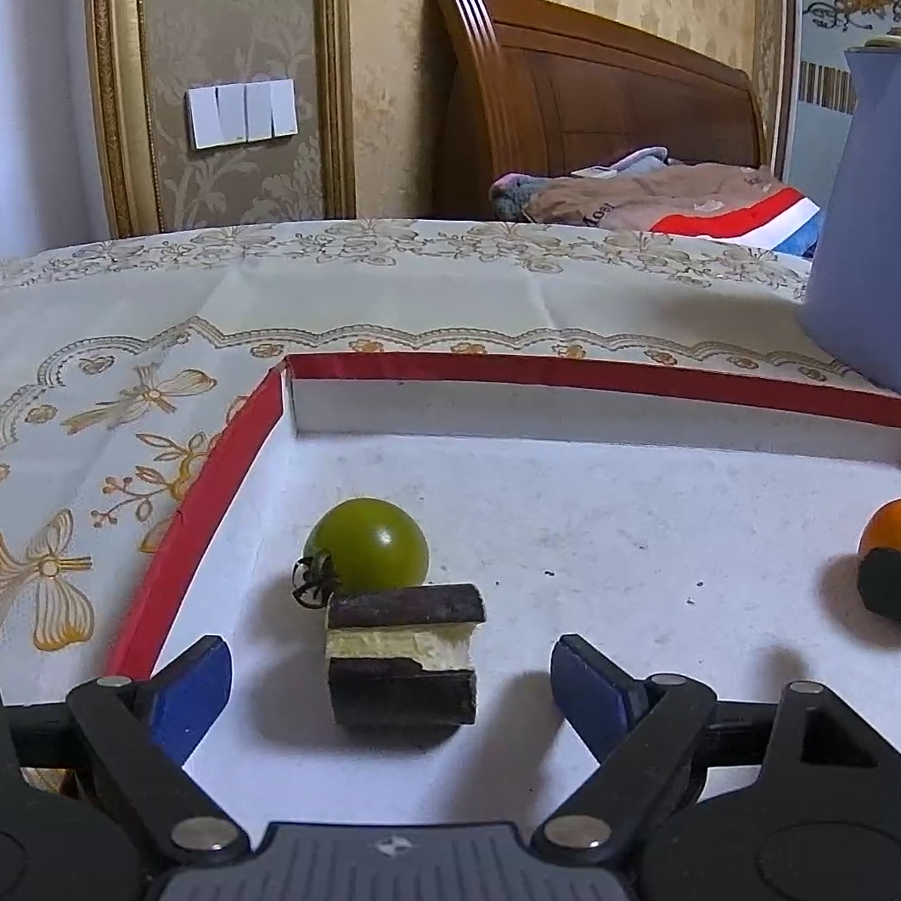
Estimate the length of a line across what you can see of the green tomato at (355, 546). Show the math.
Physical size: about 3.3 cm
Endpoints: (303, 554), (425, 536)
Apparent size = sqrt((425 - 303)^2 + (554 - 536)^2) = 123 px
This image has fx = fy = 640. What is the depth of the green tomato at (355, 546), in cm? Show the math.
Distance = focal length * physical size / apparent size = 640 * 3.3 / 123 = 17.2 cm
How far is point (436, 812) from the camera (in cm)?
13.5
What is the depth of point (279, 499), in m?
0.22
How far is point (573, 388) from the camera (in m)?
0.24
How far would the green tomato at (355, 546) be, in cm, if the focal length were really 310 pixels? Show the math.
Distance = focal length * physical size / apparent size = 310 * 3.3 / 123 = 8.3 cm
